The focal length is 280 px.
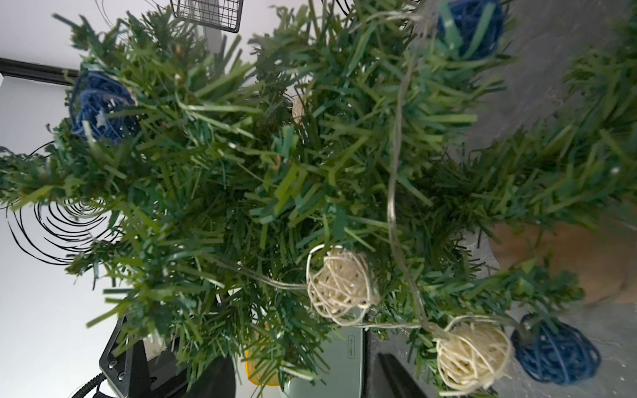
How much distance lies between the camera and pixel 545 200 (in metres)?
0.141

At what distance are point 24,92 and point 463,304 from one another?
107.6 cm

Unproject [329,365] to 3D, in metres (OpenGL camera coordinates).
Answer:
(0.020, -0.300, -0.537)

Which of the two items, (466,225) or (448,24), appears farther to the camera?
(466,225)

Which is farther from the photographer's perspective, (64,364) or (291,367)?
(64,364)

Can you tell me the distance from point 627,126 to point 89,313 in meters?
0.884

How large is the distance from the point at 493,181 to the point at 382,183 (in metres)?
0.099

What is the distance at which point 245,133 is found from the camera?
97 millimetres

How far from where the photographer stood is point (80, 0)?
565mm

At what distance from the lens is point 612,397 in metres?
0.212

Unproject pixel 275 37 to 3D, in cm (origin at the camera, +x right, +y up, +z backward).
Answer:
(-1.7, 5.8, -11.1)

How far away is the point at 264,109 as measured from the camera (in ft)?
0.336

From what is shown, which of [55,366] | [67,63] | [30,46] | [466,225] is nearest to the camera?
[466,225]

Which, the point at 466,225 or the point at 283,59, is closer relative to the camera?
the point at 283,59

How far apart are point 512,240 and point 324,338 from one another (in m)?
0.116

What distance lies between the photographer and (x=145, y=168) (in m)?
0.117

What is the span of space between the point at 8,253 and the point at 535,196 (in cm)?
96.3

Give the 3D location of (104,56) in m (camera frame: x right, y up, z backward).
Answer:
(-0.085, 0.053, -0.108)

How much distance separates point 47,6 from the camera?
22.61 inches

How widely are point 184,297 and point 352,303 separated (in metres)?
0.064

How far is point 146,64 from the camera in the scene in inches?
4.23

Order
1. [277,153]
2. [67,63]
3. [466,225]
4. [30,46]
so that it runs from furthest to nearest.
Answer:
[67,63] → [30,46] → [466,225] → [277,153]

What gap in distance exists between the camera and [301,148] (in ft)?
0.317
